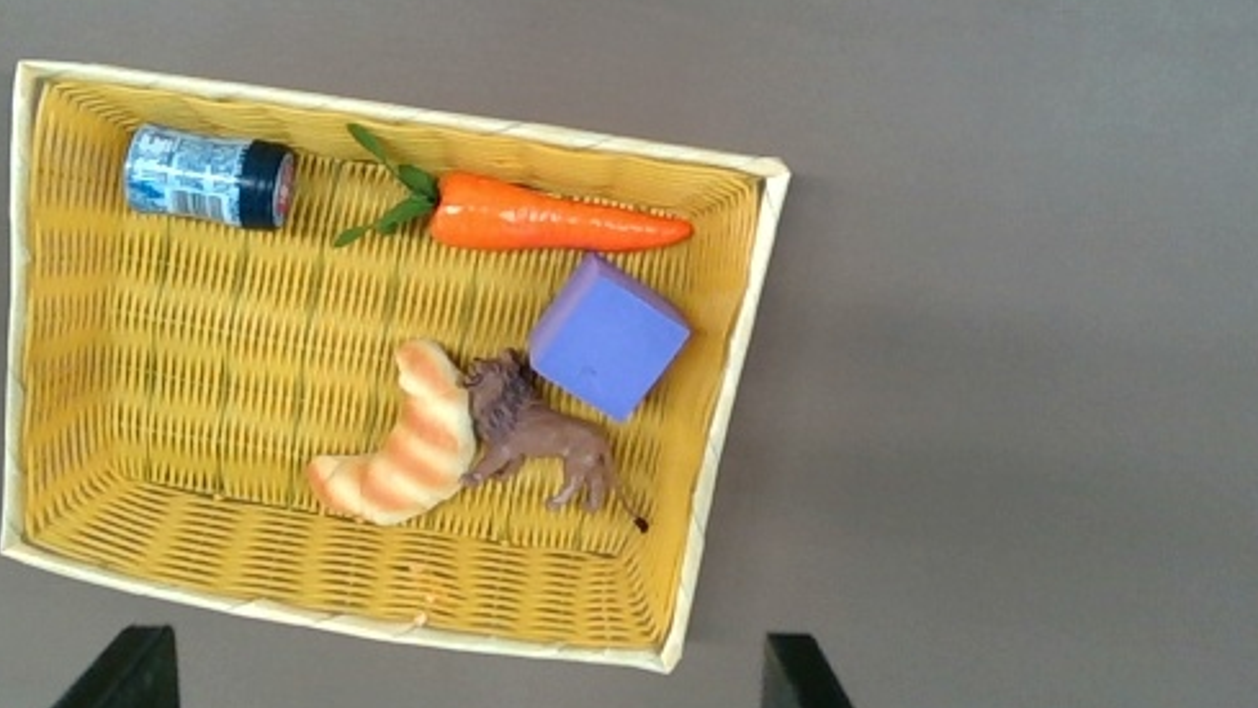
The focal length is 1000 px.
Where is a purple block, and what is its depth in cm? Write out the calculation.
Pixel: (605, 341)
Endpoints: (569, 392), (644, 287)
Size in pixels = sqrt((644 - 569)^2 + (392 - 287)^2) = 129 px
True size: about 6.9 cm
Depth = focal length * true size / size in pixels = 1000 * 6.9 / 129 = 53.5 cm
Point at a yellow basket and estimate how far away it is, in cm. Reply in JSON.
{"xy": [189, 354], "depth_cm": 59.1}
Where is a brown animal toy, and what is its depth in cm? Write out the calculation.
Pixel: (520, 428)
Endpoints: (474, 429), (598, 429)
Size in pixels = 598 - 474 = 124 px
True size: about 7.1 cm
Depth = focal length * true size / size in pixels = 1000 * 7.1 / 124 = 57.3 cm
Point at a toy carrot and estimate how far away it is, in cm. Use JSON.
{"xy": [479, 212], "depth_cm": 53.4}
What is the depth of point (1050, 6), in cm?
54.2
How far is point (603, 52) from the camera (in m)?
0.551
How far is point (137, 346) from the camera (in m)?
0.591
